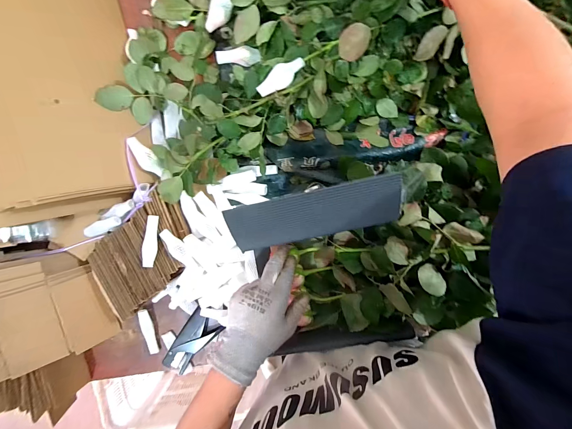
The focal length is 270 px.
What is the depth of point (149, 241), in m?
0.482
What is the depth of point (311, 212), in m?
0.331
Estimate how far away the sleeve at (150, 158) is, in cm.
49.3
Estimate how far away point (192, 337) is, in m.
0.543
